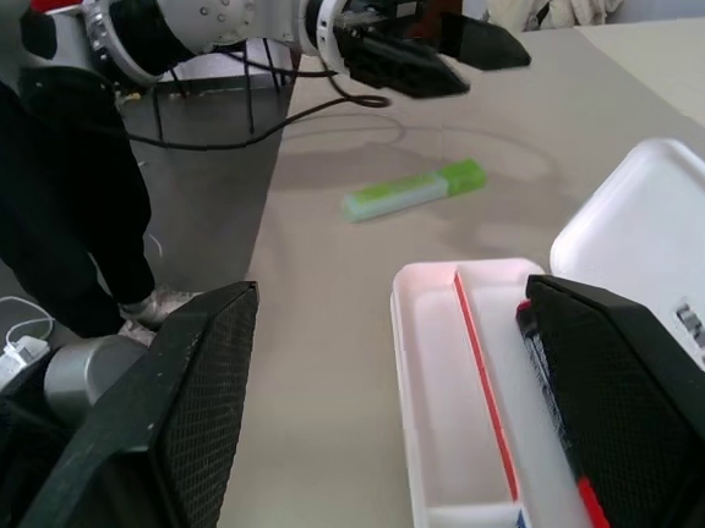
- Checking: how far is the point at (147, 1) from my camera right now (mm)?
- 316 mm
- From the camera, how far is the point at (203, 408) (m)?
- 0.070 m
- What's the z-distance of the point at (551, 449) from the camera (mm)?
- 211 mm
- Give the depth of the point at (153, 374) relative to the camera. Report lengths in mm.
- 66 mm
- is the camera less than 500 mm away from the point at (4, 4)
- yes
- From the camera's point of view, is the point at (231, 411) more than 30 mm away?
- yes
